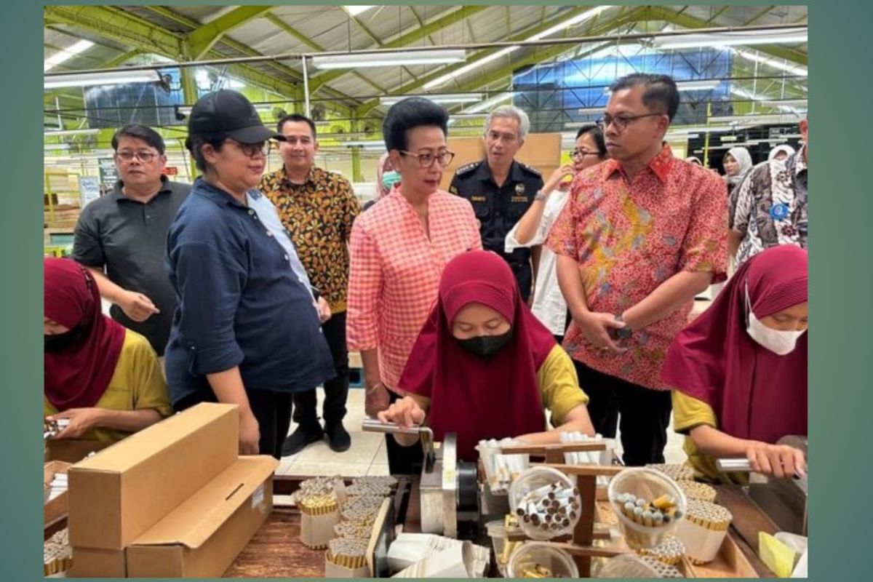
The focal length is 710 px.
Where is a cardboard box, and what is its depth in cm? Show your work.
Location: (148, 475)
Opposite edges: (70, 530), (237, 414)
Apparent size = √((237 - 70)² + (530 - 414)²) = 203 px
Actual size ≈ 38.2 cm
Depth = focal length × actual size / apparent size = 710 × 38.2 / 203 = 133.6 cm
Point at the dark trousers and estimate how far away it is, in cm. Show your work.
Location: (262, 411)
Opposite edges: (185, 396), (289, 425)
Apparent size = √((289 - 185)² + (425 - 396)²) = 108 px
Actual size ≈ 31.5 cm
Depth = focal length × actual size / apparent size = 710 × 31.5 / 108 = 207.1 cm
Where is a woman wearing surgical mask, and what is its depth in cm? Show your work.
Location: (746, 371)
Opposite edges: (723, 481), (772, 247)
Apparent size = √((772 - 723)² + (481 - 247)²) = 239 px
Actual size ≈ 57.4 cm
Depth = focal length × actual size / apparent size = 710 × 57.4 / 239 = 170.5 cm
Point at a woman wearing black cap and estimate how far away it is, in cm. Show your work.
Location: (239, 284)
Opposite edges: (215, 92), (262, 454)
Apparent size = √((262 - 215)² + (454 - 92)²) = 365 px
Actual size ≈ 95.4 cm
Depth = focal length × actual size / apparent size = 710 × 95.4 / 365 = 185.6 cm
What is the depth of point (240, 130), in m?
1.824
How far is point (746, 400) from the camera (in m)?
1.716
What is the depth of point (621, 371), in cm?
220.0
